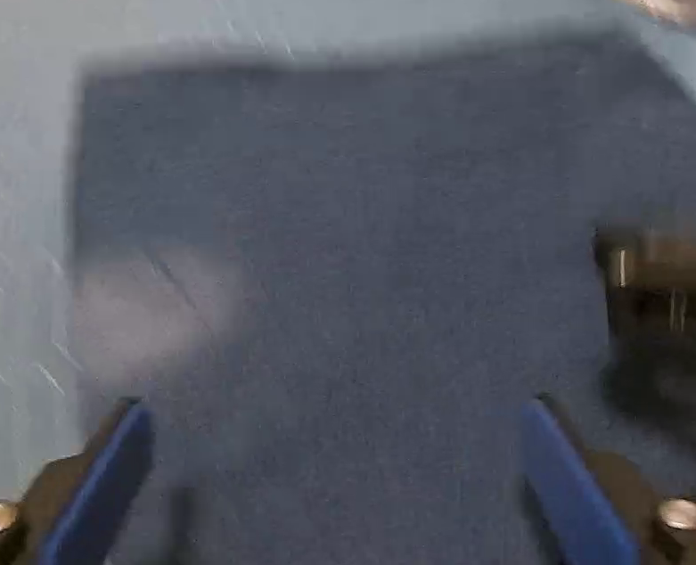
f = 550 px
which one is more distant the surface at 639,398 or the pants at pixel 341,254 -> pants at pixel 341,254
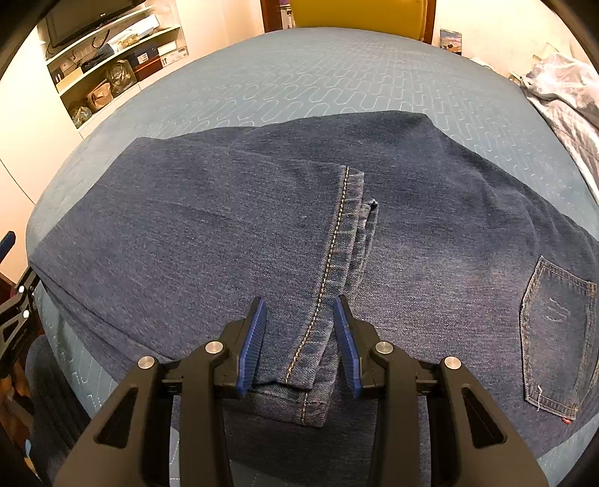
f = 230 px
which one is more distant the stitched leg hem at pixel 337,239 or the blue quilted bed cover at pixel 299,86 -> blue quilted bed cover
